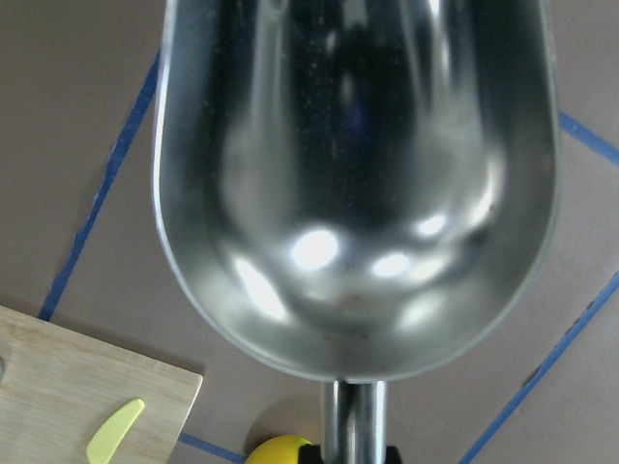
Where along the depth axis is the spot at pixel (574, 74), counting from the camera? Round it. It's roughly 32 cm from the lens.
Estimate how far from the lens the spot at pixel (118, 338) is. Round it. Roughly 37 cm.
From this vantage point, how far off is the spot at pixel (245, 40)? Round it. 15 cm or so.
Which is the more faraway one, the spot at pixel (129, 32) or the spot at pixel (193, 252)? The spot at pixel (129, 32) lies farther out.
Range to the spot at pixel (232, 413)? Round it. Maybe 40 cm.
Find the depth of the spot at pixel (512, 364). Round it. That's 40 cm.
